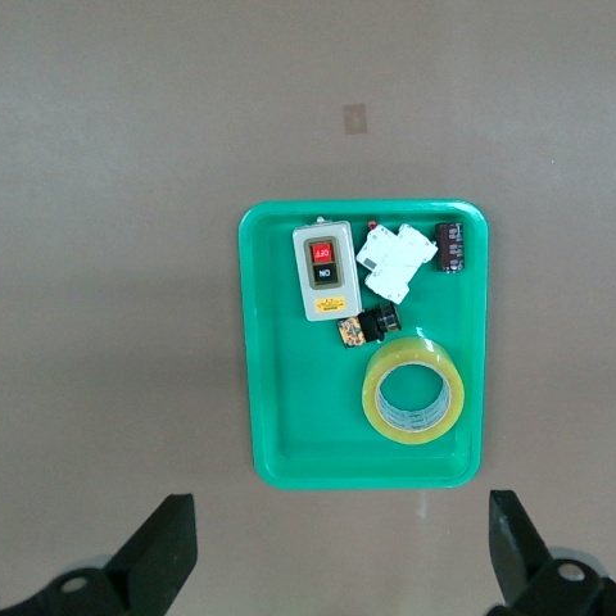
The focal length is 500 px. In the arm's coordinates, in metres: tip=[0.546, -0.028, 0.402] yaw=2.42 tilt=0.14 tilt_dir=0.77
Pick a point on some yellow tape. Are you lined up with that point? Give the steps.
Yellow tape: at (421, 426)
Going straight down, the gripper lands at: (370, 291)
Offset right in the picture ≈ 0.055 m
Offset up in the picture ≈ -0.152 m
Picture right, in the arm's axes = (cos(yaw), sin(yaw)) = (cos(2.42), sin(2.42)) = (-0.751, 0.661)
Picture up, in the arm's axes = (-sin(yaw), cos(yaw)) = (-0.661, -0.751)
Move = offset right · picture right + offset up · picture up = 0.055 · (-0.751, 0.661) + (-0.152) · (-0.661, -0.751) = (0.059, 0.151) m
New position = tip + move = (0.546, -0.028) + (0.059, 0.151) = (0.605, 0.123) m
Length of the move = √(0.059² + 0.151²) = 0.162 m
Lined up (within 0.02 m)? 0.162 ≥ 0.02, so no
